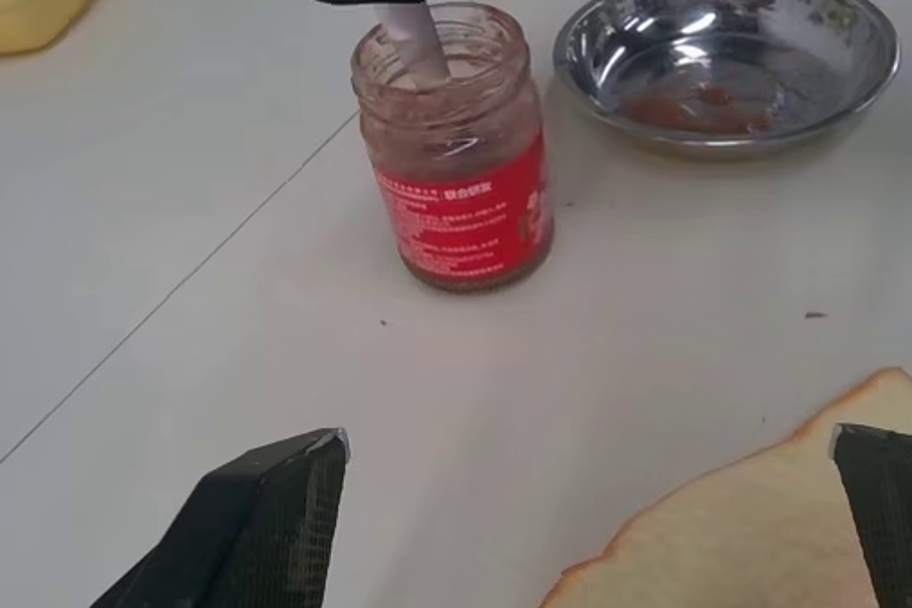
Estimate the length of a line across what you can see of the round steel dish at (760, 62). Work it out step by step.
Physical size ≈ 14.1 cm
Edges: (554, 62), (898, 62)
Apparent size = 898 - 554 = 344 px
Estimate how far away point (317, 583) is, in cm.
9.0
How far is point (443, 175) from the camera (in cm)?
21.5
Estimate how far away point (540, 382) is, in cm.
23.5
